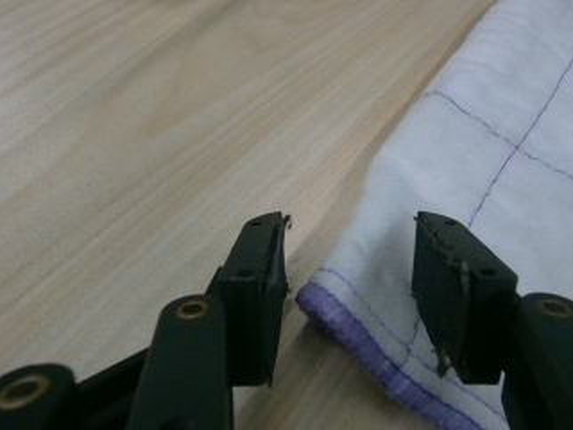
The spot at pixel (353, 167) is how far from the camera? 13.5 cm
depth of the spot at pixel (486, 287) 6.5 cm
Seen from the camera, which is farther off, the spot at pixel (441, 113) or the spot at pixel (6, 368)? the spot at pixel (441, 113)
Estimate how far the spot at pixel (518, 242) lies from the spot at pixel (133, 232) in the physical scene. 12.3 cm
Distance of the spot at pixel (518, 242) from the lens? 12.1 cm
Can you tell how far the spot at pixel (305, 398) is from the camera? 10.2 cm
